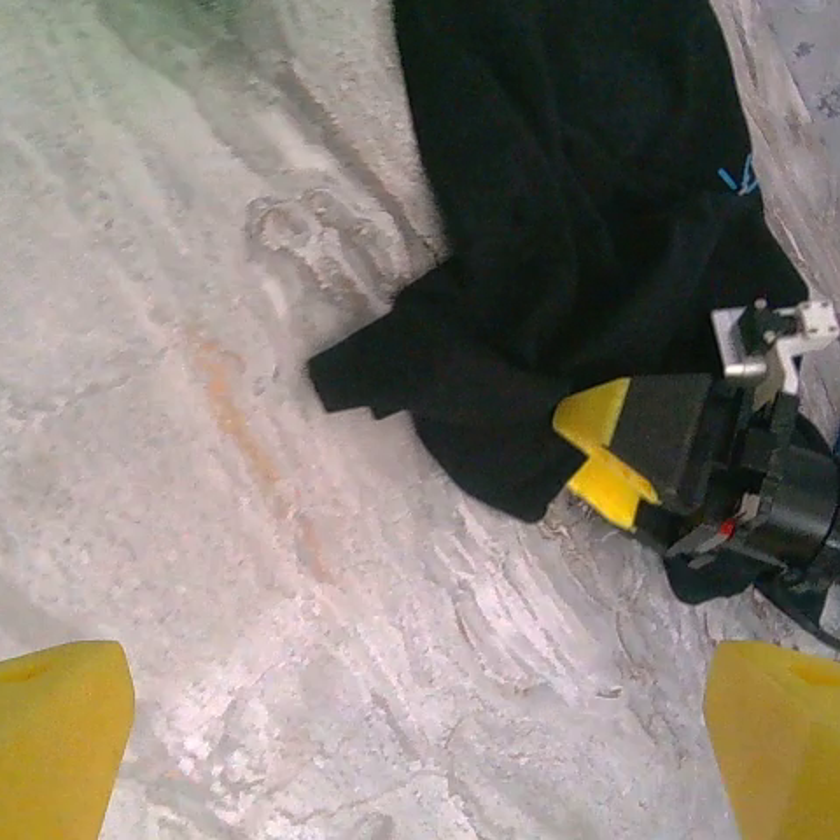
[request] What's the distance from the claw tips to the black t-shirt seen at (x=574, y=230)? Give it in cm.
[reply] 31.0
